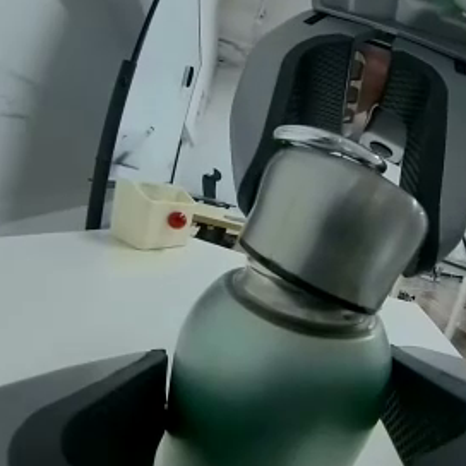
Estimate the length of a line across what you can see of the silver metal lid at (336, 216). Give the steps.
Physical size ≈ 3.7 cm
Opposite edges: (298, 284), (367, 165)
Apparent size = √((367 - 298)² + (284 - 165)²) = 138 px
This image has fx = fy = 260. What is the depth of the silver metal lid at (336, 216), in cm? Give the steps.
Distance from the camera = focal length · physical size / apparent size = 260 · 3.7 / 138 = 7.0 cm
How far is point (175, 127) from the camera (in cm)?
141.6
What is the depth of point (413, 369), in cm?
7.8
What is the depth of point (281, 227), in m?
0.071
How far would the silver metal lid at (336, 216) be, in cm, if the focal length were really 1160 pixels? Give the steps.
Distance from the camera = focal length · physical size / apparent size = 1160 · 3.7 / 138 = 31.1 cm
